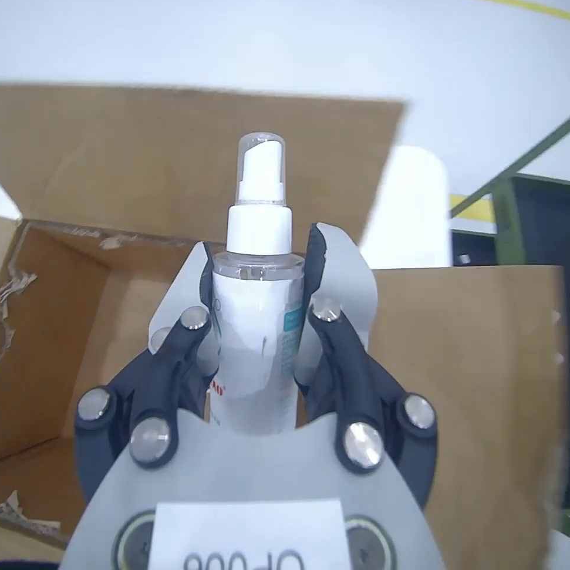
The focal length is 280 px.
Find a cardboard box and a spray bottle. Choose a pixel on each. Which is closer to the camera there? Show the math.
Cardboard box: at (116, 179), depth ≈ 20.6 cm
Spray bottle: at (257, 312), depth ≈ 10.7 cm
Compare the depths: 10.7 < 20.6
Closer: spray bottle
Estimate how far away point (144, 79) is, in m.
1.31
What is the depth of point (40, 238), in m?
0.28
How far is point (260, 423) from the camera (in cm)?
11.9
